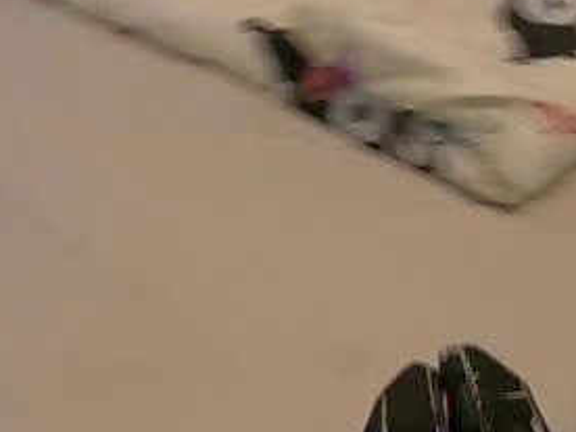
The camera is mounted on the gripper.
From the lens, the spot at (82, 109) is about 0.852 meters away.
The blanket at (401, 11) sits 0.821 meters from the camera.
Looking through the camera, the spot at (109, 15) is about 0.979 meters away.
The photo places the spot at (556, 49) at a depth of 0.838 meters.
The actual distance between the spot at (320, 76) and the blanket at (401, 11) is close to 0.098 meters.
